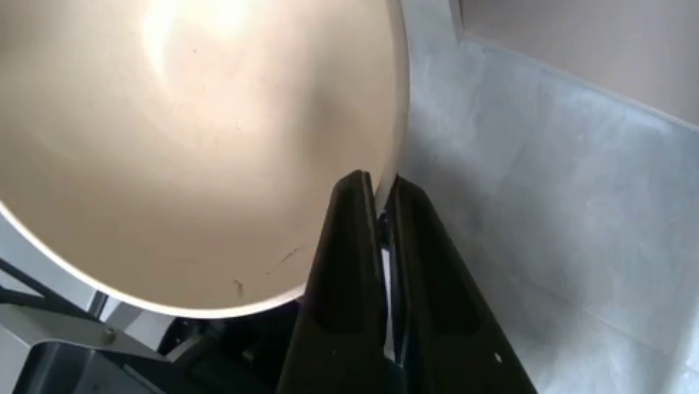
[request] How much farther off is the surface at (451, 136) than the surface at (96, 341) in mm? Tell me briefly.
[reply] Estimated 352 mm.
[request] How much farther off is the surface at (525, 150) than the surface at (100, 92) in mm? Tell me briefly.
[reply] Estimated 462 mm.
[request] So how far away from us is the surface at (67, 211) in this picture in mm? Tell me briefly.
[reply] I'd say 175 mm.
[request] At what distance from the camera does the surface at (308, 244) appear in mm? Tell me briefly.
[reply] Maybe 164 mm.
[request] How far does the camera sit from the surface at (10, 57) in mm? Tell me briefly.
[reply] The surface at (10, 57) sits about 167 mm away.
